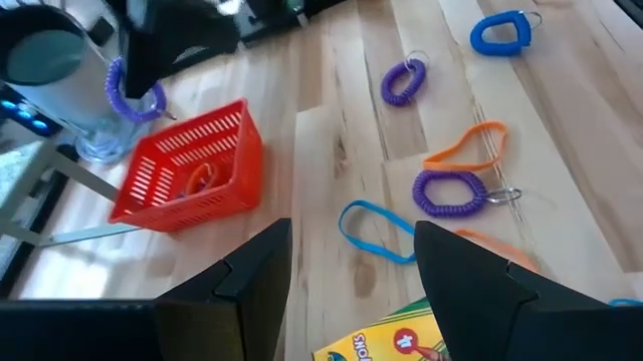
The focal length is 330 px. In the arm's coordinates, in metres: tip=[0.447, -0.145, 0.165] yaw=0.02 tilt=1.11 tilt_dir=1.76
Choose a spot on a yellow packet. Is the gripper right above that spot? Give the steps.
Yellow packet: at (387, 342)
Spot straight below the gripper: (409, 345)
Offset right in the picture ≈ -0.014 m
Offset up in the picture ≈ 0.003 m
Picture right, in the arm's axes = (cos(yaw), sin(yaw)) = (cos(0.02), sin(0.02)) = (1.000, 0.020)
Picture up, in the arm's axes = (-sin(yaw), cos(yaw)) = (-0.020, 1.000)
Move = offset right × picture right + offset up × picture up = -0.014 × (1.000, 0.020) + 0.003 × (-0.020, 1.000) = (-0.014, 0.003) m
Target = tip + move = (0.447, -0.145) + (-0.014, 0.003) = (0.433, -0.142) m
Length of the move = √((-0.014)² + 0.003²) = 0.014 m
Lined up (within 0.02 m)? 0.014 < 0.02, so yes
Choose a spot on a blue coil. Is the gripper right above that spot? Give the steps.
Blue coil: at (501, 33)
Spot straight below the gripper: (409, 345)
Offset right in the picture ≈ 0.142 m
Offset up in the picture ≈ 0.264 m
Picture right, in the arm's axes = (cos(yaw), sin(yaw)) = (cos(0.02), sin(0.02)) = (1.000, 0.020)
Picture up, in the arm's axes = (-sin(yaw), cos(yaw)) = (-0.020, 1.000)
Move = offset right × picture right + offset up × picture up = 0.142 × (1.000, 0.020) + 0.264 × (-0.020, 1.000) = (0.137, 0.267) m
Target = tip + move = (0.447, -0.145) + (0.137, 0.267) = (0.584, 0.122) m
Length of the move = √(0.137² + 0.267²) = 0.300 m
Lined up (within 0.02 m)? 0.300 ≥ 0.02, so no
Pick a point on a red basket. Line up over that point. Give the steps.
Red basket: at (192, 165)
Spot straight below the gripper: (409, 345)
Offset right in the picture ≈ -0.226 m
Offset up in the picture ≈ 0.228 m
Picture right, in the arm's axes = (cos(yaw), sin(yaw)) = (cos(0.02), sin(0.02)) = (1.000, 0.020)
Picture up, in the arm's axes = (-sin(yaw), cos(yaw)) = (-0.020, 1.000)
Move = offset right × picture right + offset up × picture up = -0.226 × (1.000, 0.020) + 0.228 × (-0.020, 1.000) = (-0.231, 0.223) m
Target = tip + move = (0.447, -0.145) + (-0.231, 0.223) = (0.216, 0.078) m
Length of the move = √((-0.231)² + 0.223²) = 0.321 m
Already lined up (within 0.02 m)? 0.321 ≥ 0.02, so no
